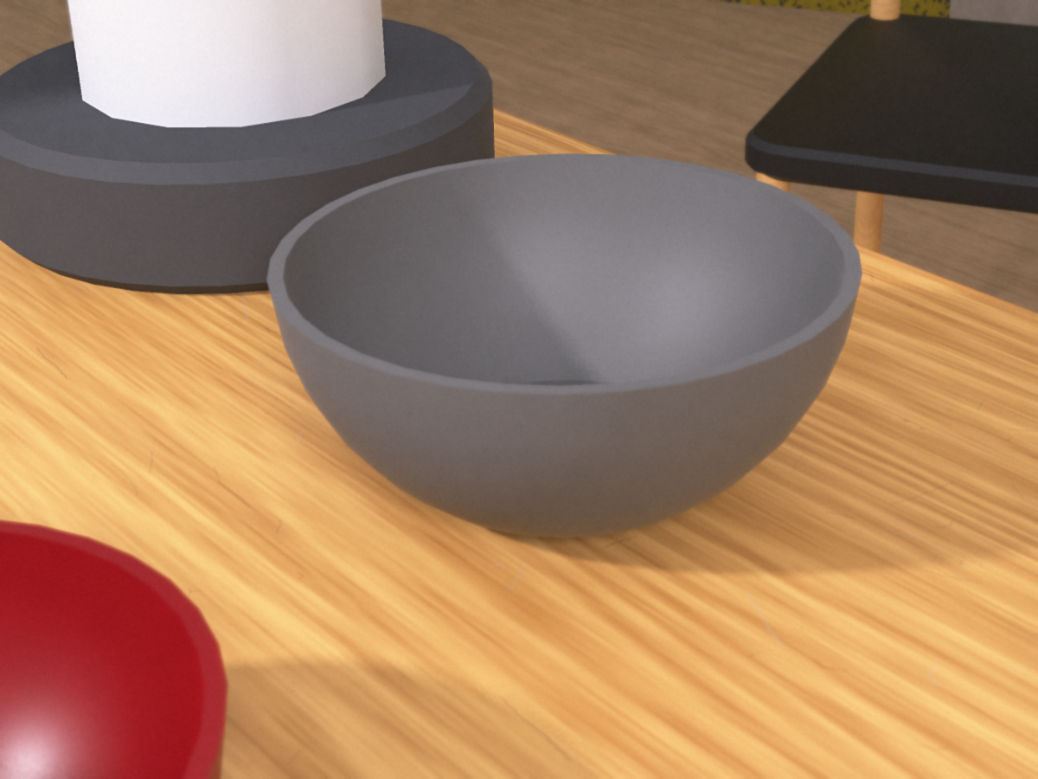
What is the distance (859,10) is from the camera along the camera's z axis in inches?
131.72

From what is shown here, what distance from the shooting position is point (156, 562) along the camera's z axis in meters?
0.326

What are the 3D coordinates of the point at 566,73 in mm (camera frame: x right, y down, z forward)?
(84, -564, 3060)

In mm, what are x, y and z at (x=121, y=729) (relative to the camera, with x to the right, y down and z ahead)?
(-59, 50, 253)

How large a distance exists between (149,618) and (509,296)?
151mm

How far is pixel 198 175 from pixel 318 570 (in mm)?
134

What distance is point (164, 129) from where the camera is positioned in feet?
1.442

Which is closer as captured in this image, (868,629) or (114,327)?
(868,629)

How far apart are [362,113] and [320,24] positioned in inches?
0.98

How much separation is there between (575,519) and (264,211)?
0.151 m

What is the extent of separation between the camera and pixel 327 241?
35.2cm

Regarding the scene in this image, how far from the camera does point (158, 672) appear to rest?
0.812ft

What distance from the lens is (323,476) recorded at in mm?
352

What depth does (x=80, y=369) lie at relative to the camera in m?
0.398

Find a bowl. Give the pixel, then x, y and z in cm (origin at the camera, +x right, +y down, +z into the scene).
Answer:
[565, 315], at (1.0, -1.6, 38.1)

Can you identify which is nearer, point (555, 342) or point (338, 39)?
point (555, 342)

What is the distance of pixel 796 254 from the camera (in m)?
0.351
